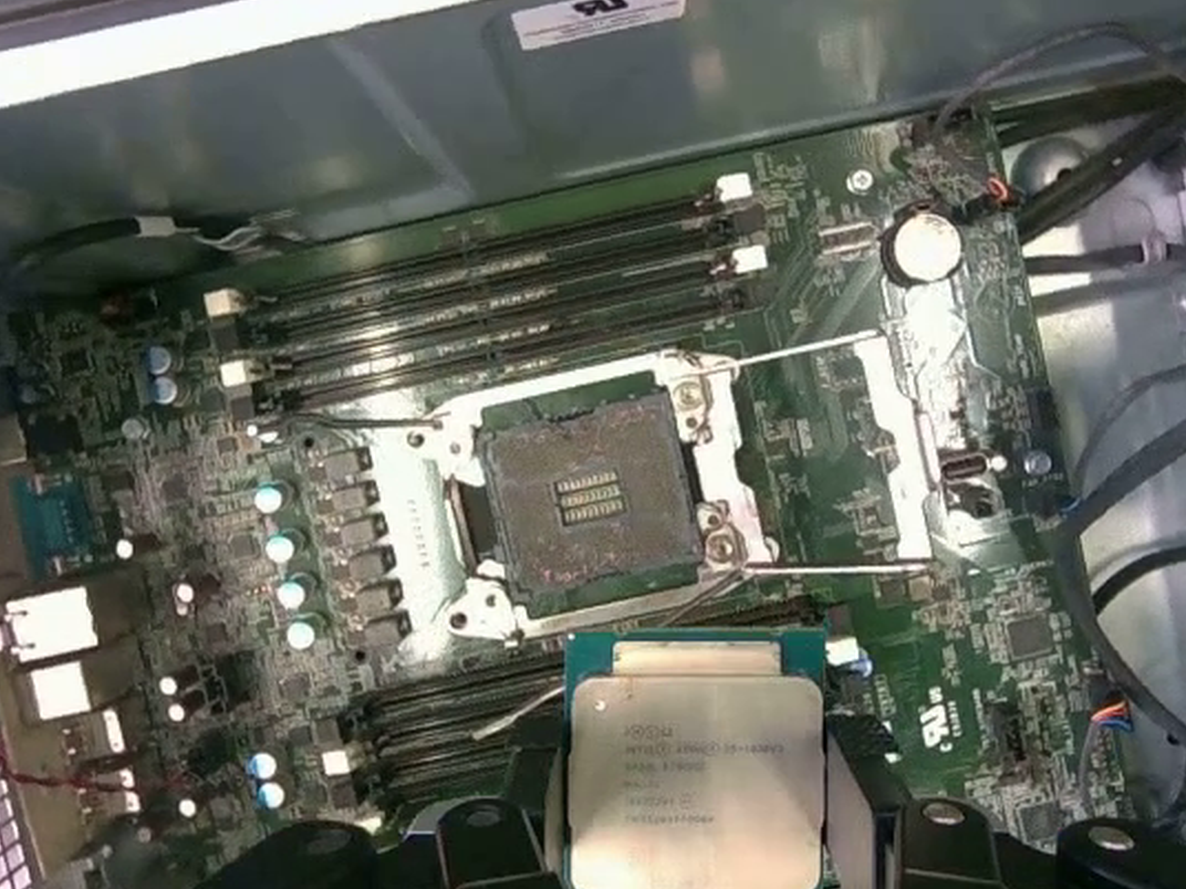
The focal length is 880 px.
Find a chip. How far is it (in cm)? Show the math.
Position in the image: (589, 492)
Edges: (495, 516), (686, 475)
Size in the image = sqrt((686 - 495)^2 + (516 - 475)^2) = 195 px
True size ≈ 5.8 cm
Depth = focal length * true size / size in the image = 880 * 5.8 / 195 = 26.2 cm
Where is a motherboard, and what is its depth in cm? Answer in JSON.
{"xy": [304, 503], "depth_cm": 26.5}
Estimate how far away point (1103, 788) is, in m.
0.27
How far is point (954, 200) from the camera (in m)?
0.27
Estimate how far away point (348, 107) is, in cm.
16.9
